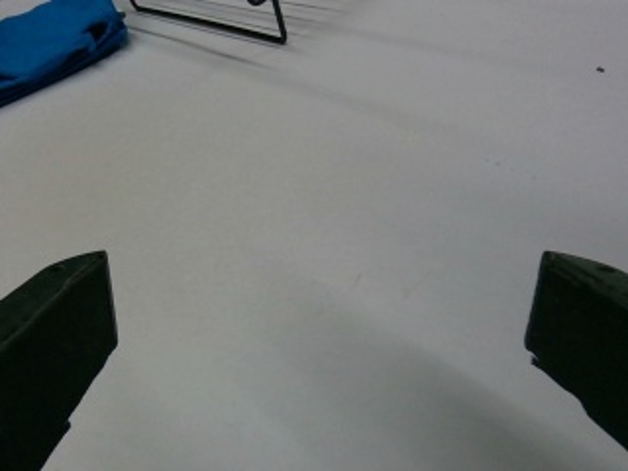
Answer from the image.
The straight-line distance between the spot at (438, 366) and the cloth near (26, 53) is 0.381 metres.
Comparing the cloth near (26, 53) with the spot at (342, 440), the nearer to the camera is the spot at (342, 440).
Out of the spot at (291, 446) and the spot at (146, 373), the one further from the camera is the spot at (146, 373).
Measured from the camera, the spot at (344, 197) sits behind the spot at (466, 434) by 0.066 metres.
